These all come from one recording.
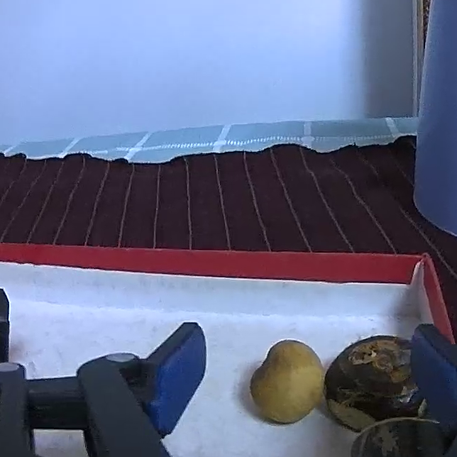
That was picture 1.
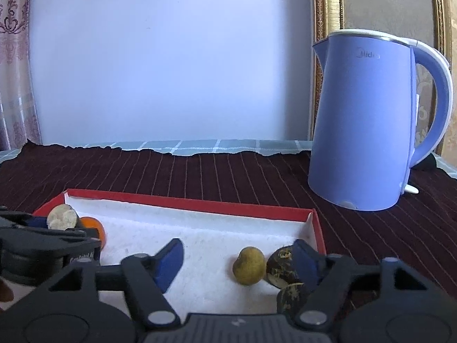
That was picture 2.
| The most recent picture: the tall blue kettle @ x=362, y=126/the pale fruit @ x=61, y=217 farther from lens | The tall blue kettle. |
